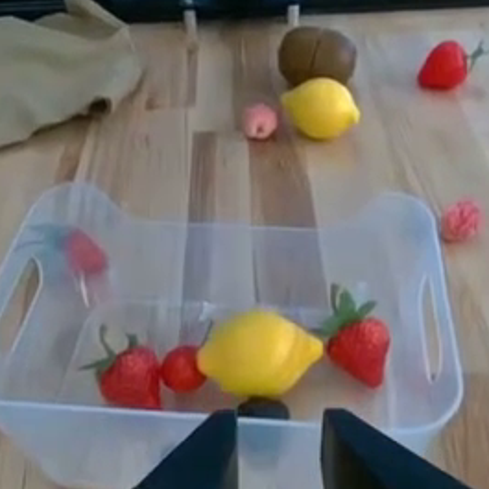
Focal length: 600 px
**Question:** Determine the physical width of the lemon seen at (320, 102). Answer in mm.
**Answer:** Around 48 mm across.

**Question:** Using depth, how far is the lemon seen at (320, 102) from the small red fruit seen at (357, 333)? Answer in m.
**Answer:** ~0.226 m

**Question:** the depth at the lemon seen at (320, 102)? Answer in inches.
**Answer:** 17.8 in, roughly.

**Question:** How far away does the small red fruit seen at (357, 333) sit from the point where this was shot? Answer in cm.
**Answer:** Looks like 30.8 cm.

